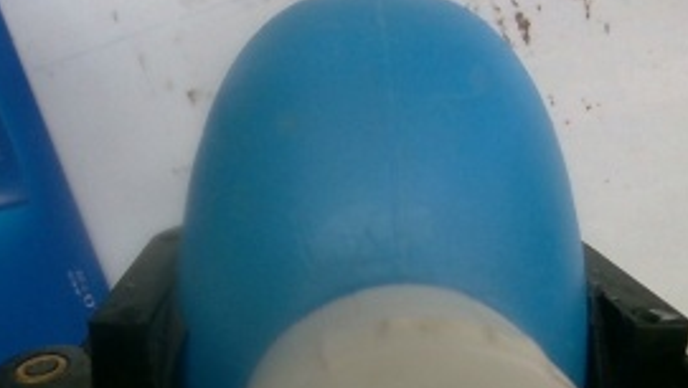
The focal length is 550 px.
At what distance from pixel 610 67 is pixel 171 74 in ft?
0.780

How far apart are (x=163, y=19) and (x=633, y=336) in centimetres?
28.0

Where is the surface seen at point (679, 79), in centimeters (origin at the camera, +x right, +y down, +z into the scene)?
(18.1, -6.1, 31.3)

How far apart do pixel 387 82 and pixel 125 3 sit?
0.258 metres

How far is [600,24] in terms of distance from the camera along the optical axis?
306 mm

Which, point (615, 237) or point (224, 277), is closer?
point (224, 277)

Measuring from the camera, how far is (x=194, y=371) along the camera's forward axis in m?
0.077

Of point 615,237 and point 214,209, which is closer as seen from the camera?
point 214,209

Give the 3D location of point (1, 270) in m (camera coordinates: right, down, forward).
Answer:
(-0.145, 0.032, 0.220)

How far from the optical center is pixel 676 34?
0.309m

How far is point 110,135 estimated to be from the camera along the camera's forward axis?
0.300 meters

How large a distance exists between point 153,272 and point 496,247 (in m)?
0.051

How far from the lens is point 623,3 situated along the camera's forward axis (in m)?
0.306

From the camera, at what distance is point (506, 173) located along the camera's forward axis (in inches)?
3.14

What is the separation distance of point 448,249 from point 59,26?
292 millimetres

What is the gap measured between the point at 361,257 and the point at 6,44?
29.1 centimetres

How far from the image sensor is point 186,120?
30.1cm

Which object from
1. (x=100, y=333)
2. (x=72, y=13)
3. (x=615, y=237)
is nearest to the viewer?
(x=100, y=333)

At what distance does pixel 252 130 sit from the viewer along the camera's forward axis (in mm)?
80

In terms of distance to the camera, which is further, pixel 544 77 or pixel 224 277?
pixel 544 77

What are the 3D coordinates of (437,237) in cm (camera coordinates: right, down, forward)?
(1.2, 0.6, 7.2)

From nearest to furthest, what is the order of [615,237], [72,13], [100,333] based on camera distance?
[100,333]
[72,13]
[615,237]

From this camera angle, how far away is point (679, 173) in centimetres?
32.1
